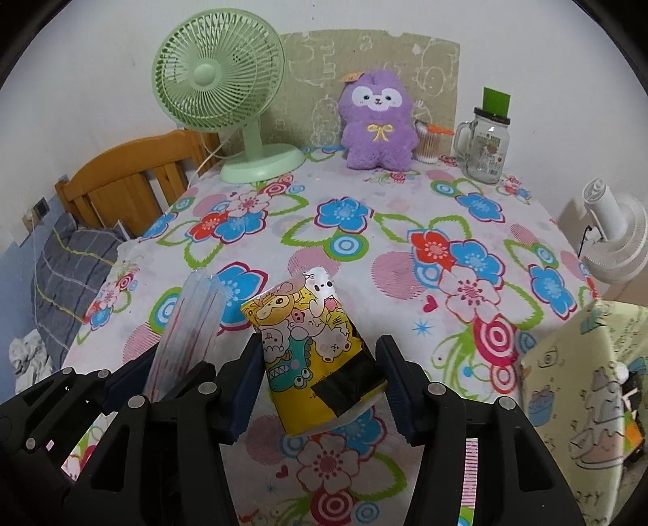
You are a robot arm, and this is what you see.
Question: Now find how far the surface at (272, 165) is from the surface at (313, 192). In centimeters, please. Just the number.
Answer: 11.5

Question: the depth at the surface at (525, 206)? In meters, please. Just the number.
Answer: 0.326

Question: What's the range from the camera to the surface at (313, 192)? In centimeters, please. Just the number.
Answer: 36.4

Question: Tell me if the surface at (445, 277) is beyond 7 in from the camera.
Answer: Yep

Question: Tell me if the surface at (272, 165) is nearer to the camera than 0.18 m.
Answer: Nope

